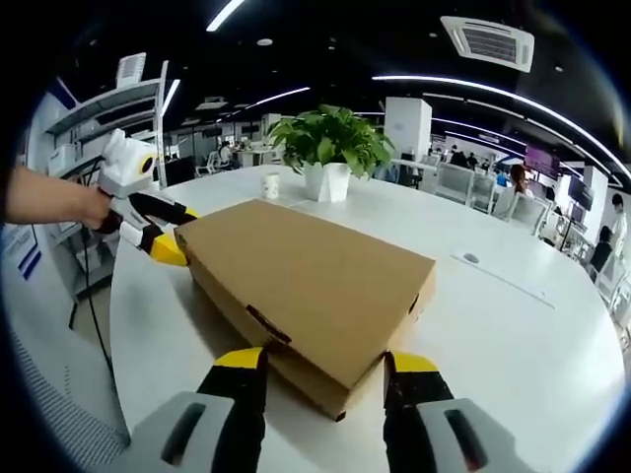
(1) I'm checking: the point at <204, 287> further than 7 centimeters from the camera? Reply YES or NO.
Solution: YES.
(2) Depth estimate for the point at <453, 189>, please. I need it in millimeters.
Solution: 1951 millimeters.
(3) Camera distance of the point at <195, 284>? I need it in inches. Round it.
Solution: 11 inches.
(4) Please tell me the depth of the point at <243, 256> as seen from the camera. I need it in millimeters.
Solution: 167 millimeters.
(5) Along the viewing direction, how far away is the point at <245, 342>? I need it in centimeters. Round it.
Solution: 20 centimeters.
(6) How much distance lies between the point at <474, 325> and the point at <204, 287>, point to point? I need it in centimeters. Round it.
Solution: 33 centimeters.
